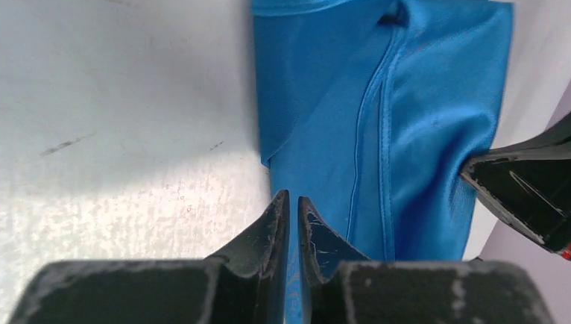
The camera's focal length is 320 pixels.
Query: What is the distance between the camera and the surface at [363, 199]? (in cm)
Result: Close to 21.2 cm.
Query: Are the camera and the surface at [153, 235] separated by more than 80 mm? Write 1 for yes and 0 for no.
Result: 1
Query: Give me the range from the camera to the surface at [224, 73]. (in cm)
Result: I'd say 13.9 cm.
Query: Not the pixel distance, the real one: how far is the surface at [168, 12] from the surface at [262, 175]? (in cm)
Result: Around 9.2 cm, point to point.
